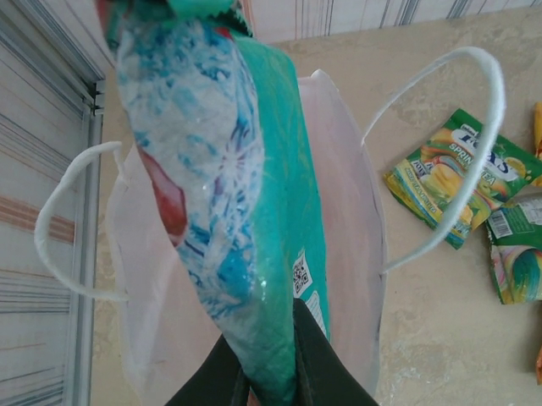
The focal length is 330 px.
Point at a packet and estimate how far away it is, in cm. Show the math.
Location: (514, 226)
Edges: (514, 200), (514, 303)
Apparent size = 303 - 200 = 103 px
Physical size: about 13.1 cm
Distance = focal length * physical size / apparent size = 330 * 13.1 / 103 = 42.0 cm
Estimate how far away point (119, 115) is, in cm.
53.0
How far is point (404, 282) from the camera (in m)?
0.420
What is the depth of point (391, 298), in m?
0.415
